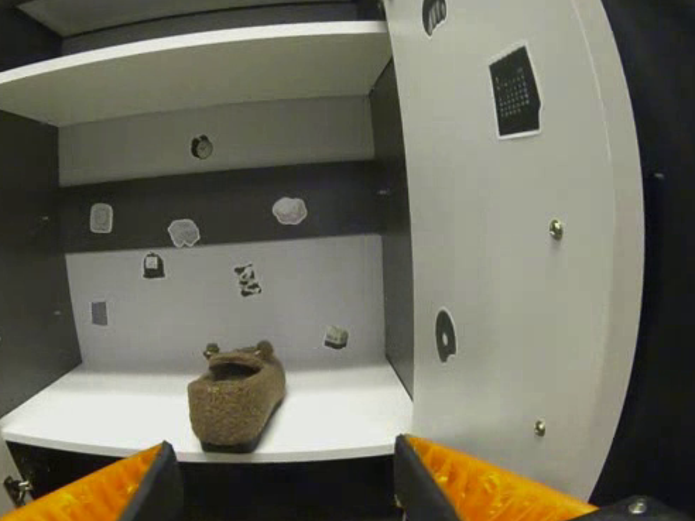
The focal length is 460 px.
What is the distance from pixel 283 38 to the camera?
1.329 ft

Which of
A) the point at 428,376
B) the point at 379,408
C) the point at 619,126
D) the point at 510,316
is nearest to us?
the point at 619,126

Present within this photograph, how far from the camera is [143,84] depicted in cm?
47.5

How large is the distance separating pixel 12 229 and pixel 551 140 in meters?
0.61

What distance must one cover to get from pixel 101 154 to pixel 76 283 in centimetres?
24.3

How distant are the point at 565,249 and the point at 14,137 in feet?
2.12

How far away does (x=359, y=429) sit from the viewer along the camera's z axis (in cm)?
46.0

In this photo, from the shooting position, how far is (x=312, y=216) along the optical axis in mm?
670

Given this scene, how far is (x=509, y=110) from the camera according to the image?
0.631 ft

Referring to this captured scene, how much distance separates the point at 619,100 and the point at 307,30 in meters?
0.36

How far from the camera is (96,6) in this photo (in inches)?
19.63

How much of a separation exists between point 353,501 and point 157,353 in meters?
0.41

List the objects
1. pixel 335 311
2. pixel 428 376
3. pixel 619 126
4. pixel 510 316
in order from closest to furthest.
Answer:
pixel 619 126 → pixel 510 316 → pixel 428 376 → pixel 335 311

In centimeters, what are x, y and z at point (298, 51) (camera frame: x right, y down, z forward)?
(-4.7, -25.9, 44.3)

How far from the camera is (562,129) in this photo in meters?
0.15

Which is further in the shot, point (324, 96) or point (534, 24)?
point (324, 96)

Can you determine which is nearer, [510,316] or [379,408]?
[510,316]

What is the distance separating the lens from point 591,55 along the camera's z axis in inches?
4.93

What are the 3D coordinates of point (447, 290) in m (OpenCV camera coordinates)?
(0.070, 0.024, 0.308)

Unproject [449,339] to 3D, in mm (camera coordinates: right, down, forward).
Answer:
(72, 62, 304)

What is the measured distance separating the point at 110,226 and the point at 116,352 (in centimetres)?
23.8

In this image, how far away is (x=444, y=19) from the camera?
24.0cm
